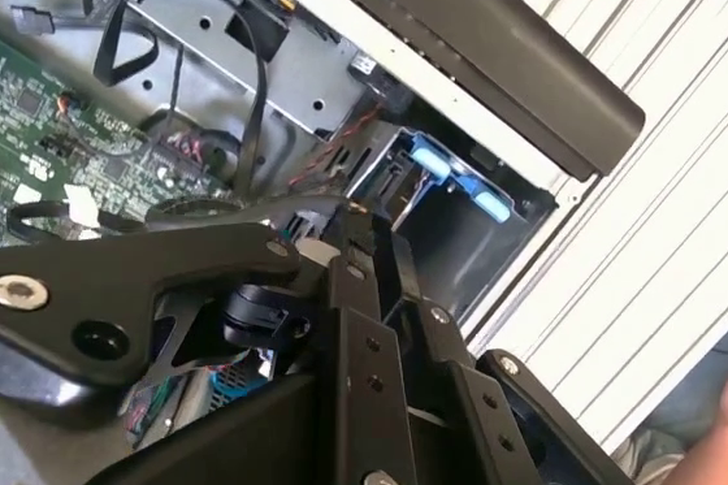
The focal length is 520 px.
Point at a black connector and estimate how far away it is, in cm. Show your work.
Position in the image: (31, 21)
Edges: (13, 20), (52, 20)
Size in pixels = 52 - 13 = 39 px
True size: about 2.1 cm
Depth = focal length * true size / size in pixels = 520 * 2.1 / 39 = 28.0 cm
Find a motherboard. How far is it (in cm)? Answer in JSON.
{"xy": [8, 151], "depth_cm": 30.8}
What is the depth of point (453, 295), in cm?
24.4
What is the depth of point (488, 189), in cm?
20.6
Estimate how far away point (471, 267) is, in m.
0.245
